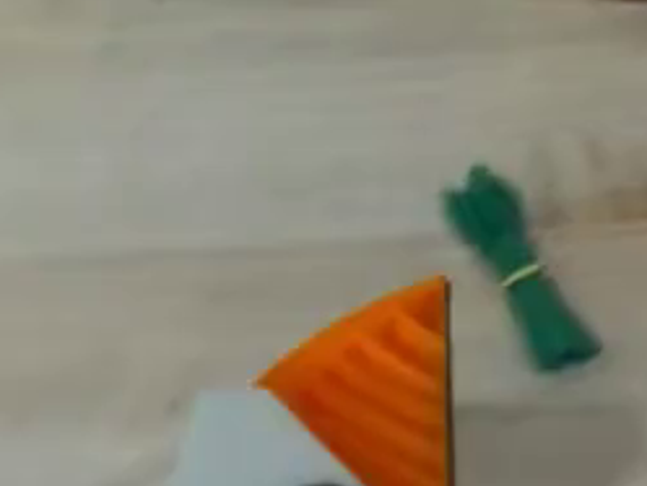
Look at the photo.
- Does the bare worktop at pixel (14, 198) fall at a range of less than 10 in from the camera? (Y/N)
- N.
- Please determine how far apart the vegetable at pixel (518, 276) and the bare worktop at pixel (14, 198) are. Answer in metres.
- Around 0.241 m.
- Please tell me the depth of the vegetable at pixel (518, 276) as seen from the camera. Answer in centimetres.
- Around 41.1 cm.
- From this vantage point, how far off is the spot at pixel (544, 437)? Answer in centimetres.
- Around 41.6 cm.
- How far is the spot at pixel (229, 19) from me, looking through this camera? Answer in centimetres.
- Around 48.2 cm.
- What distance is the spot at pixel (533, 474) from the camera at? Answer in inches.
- Around 16.2 in.
